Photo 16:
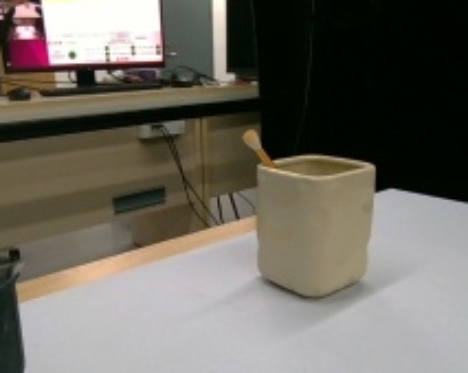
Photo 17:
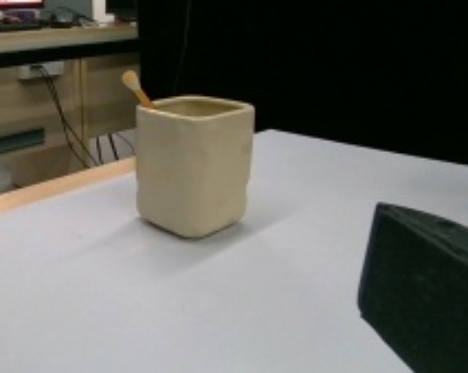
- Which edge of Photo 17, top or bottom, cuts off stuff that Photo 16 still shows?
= top
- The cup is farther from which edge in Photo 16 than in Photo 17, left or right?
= left
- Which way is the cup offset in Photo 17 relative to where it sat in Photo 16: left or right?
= left
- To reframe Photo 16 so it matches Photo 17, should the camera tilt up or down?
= down
